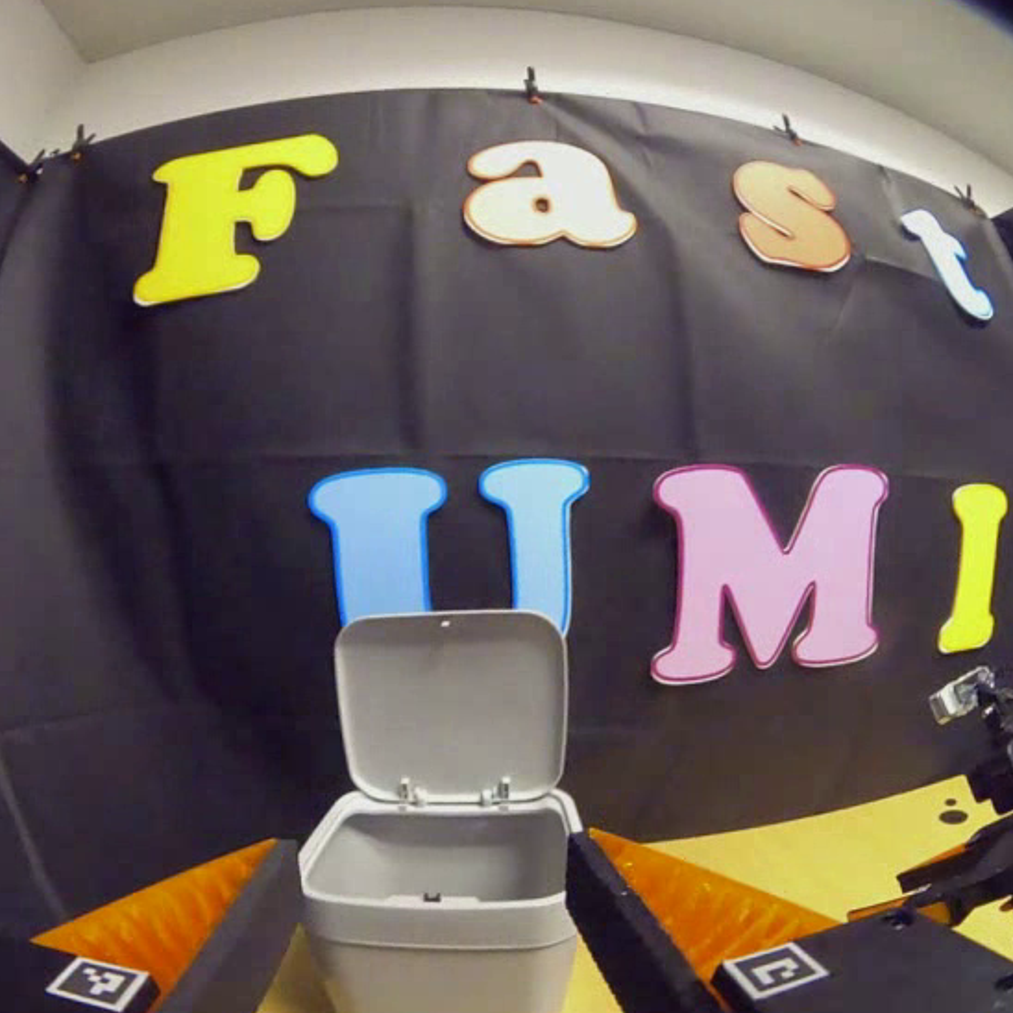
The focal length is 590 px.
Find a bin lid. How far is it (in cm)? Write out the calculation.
Position in the image: (450, 675)
Endpoints: (339, 706), (566, 706)
Span in the image = 566 - 339 = 227 px
Actual span: about 19.1 cm
Depth = focal length * actual span / span in the image = 590 * 19.1 / 227 = 49.6 cm
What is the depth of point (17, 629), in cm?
59.7
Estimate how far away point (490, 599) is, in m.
0.704
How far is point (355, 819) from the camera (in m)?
0.474
